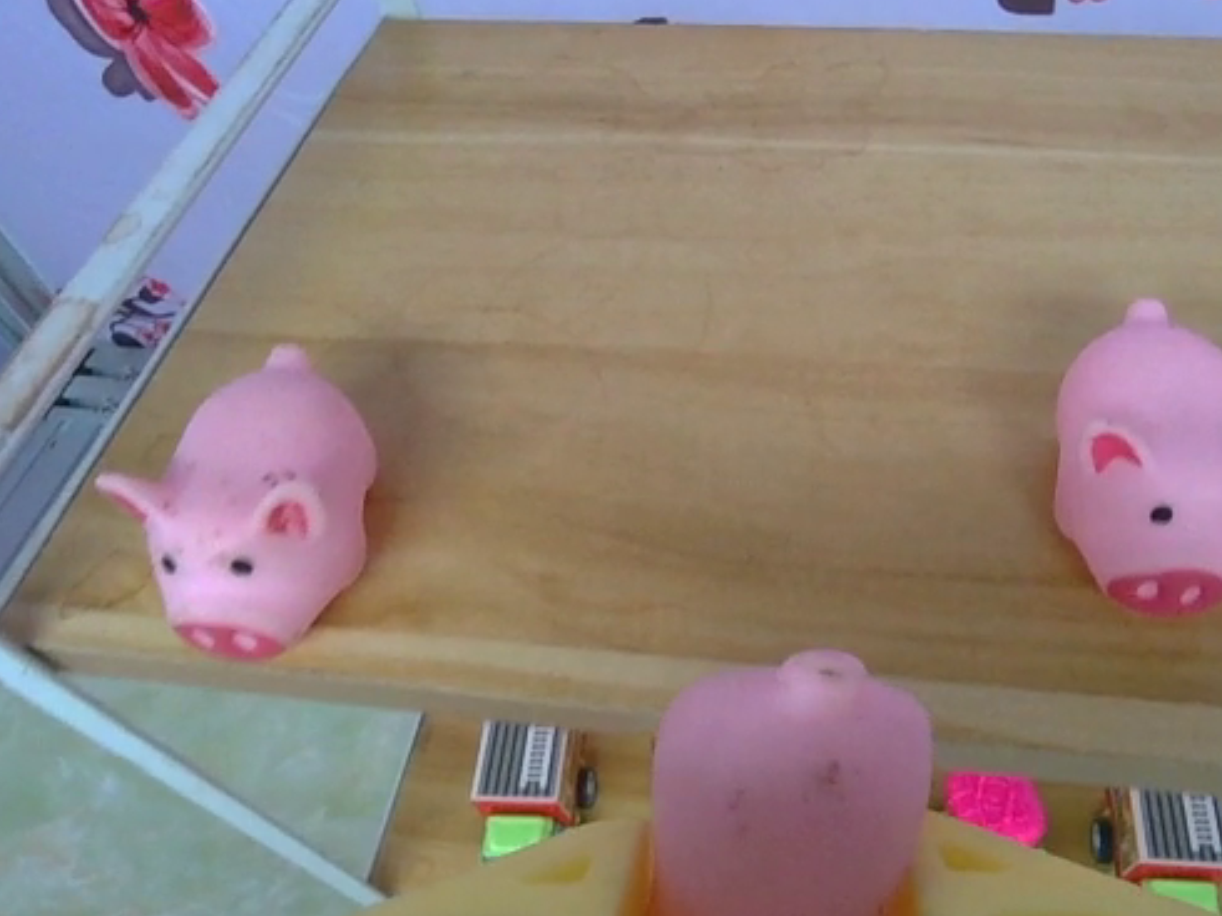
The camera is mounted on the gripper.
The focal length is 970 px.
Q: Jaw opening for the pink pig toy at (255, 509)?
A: approximately 3.9 cm
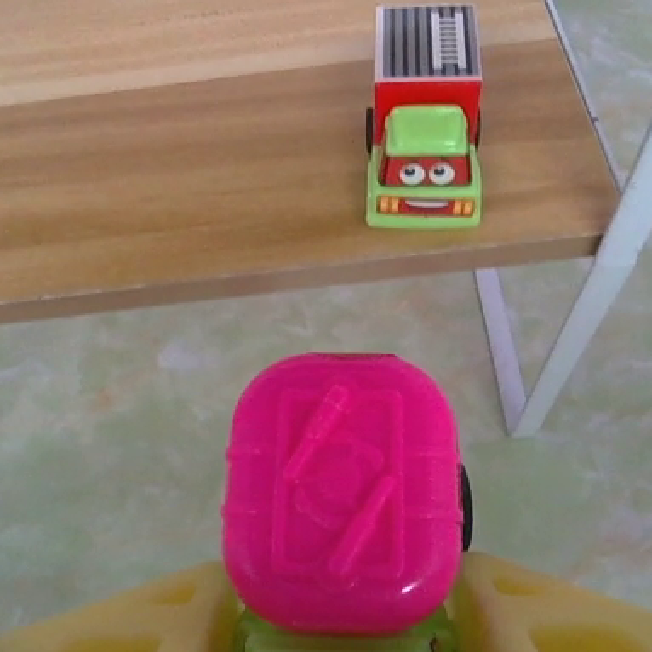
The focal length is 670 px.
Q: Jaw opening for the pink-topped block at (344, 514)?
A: approximately 2.5 cm
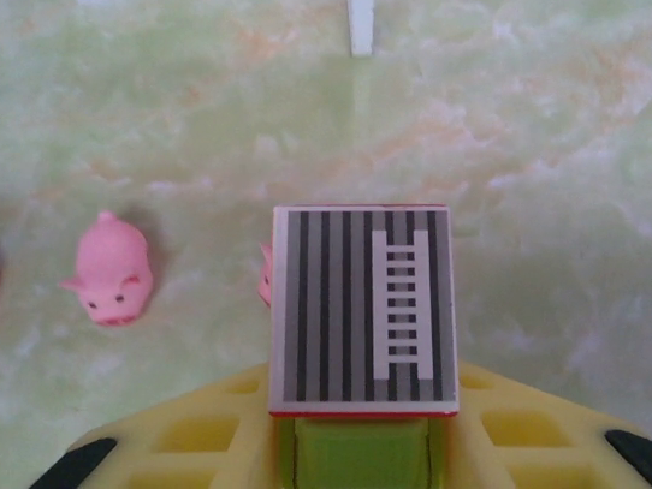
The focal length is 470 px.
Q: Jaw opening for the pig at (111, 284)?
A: approximately 3.6 cm
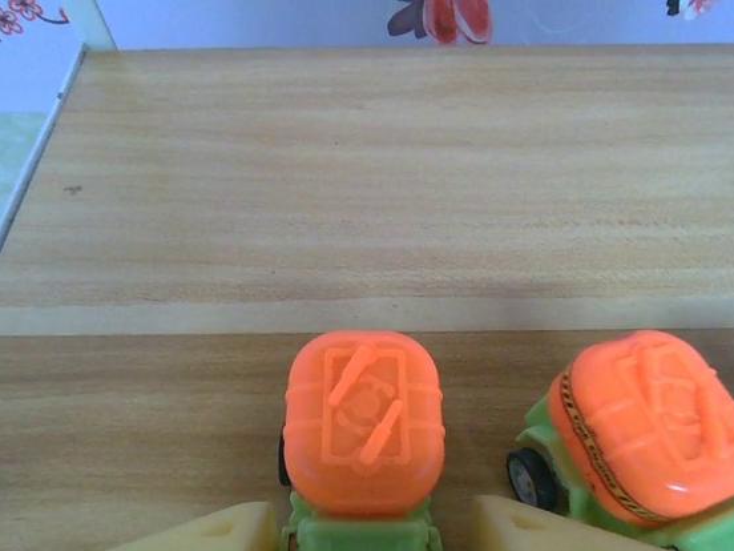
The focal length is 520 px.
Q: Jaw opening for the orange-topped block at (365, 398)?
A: approximately 2.4 cm
